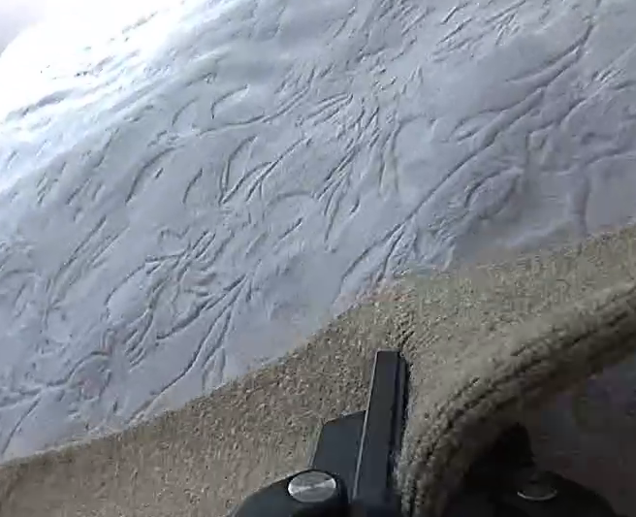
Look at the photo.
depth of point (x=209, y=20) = 47 cm.
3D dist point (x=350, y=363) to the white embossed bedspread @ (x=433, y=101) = 12 cm.
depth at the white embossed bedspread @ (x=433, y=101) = 22 cm.
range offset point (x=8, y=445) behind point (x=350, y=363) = 10 cm.
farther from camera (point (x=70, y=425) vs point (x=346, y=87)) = Point (x=346, y=87).
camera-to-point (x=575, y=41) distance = 20 cm.
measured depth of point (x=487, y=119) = 20 cm.
